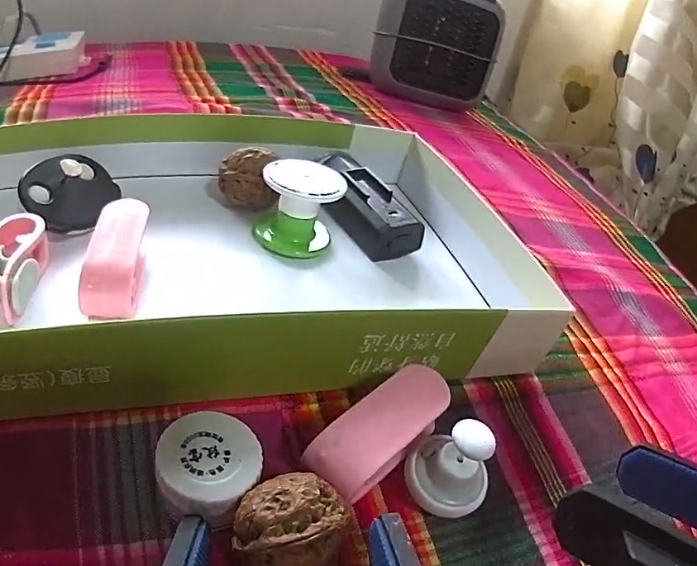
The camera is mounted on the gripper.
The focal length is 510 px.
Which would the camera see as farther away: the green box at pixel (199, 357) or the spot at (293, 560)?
the green box at pixel (199, 357)
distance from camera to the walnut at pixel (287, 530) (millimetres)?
99 mm
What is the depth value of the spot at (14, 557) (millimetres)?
92 mm
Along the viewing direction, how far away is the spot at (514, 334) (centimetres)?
17.3 cm
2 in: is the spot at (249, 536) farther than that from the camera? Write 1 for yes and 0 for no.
1
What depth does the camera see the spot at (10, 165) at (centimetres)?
20.2 cm
